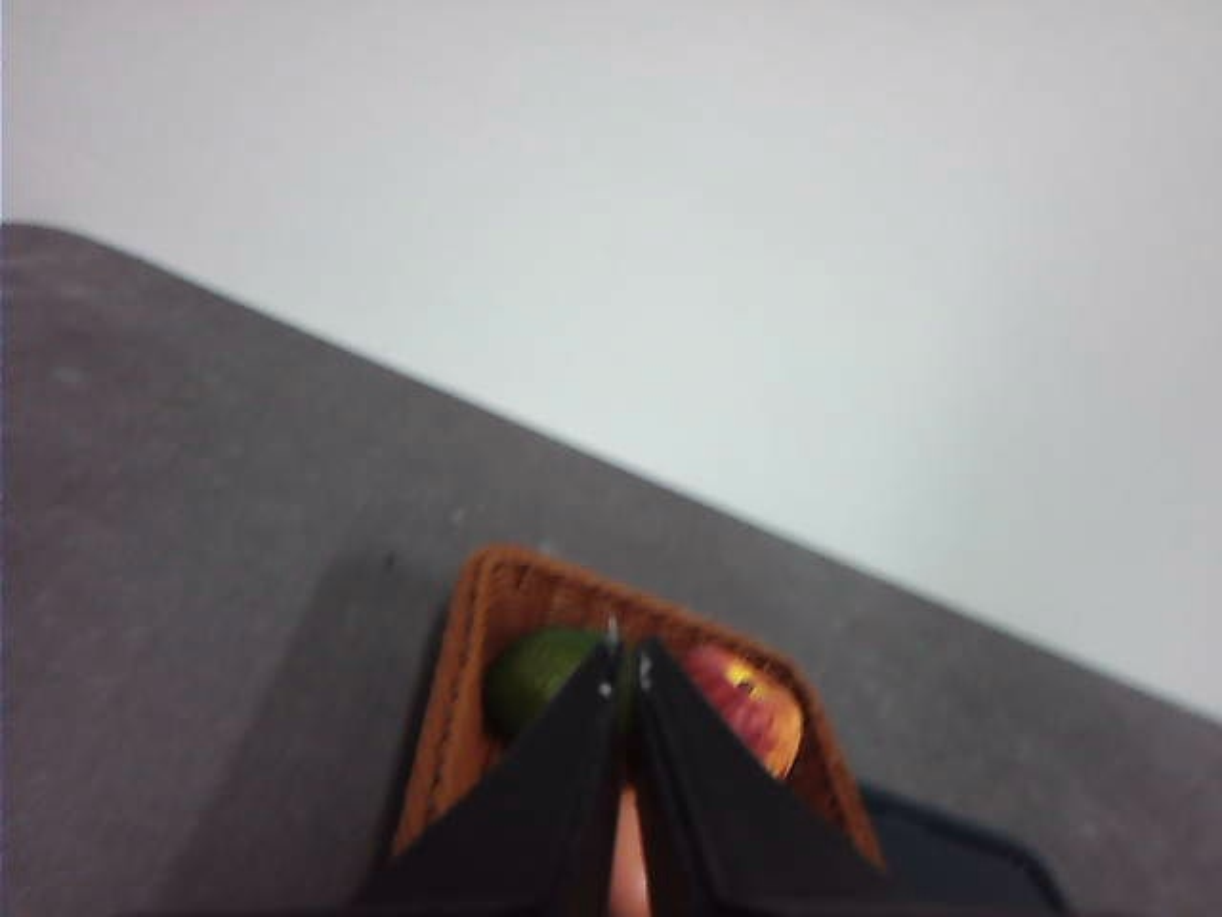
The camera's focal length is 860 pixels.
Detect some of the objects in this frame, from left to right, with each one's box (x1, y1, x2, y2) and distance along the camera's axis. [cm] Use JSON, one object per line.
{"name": "brown basket", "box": [393, 546, 882, 864], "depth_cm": 42.9}
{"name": "red apple", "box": [682, 644, 802, 778], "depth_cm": 38.3}

